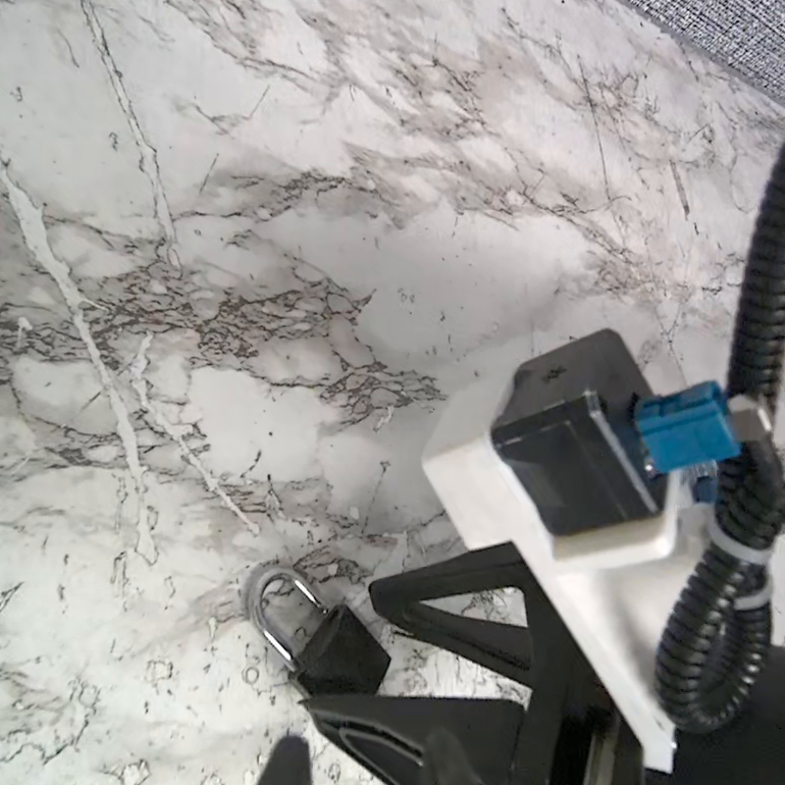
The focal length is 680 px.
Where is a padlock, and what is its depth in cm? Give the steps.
Location: (344, 661)
Opposite edges: (281, 658), (347, 606)
Span in the image = √((347 - 281)² + (658 - 606)²) = 84 px
Real span ≈ 2.9 cm
Distance = focal length × real span / span in the image = 680 × 2.9 / 84 = 23.5 cm
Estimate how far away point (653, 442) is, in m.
0.143
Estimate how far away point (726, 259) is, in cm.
53.3
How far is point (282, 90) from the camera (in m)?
0.318
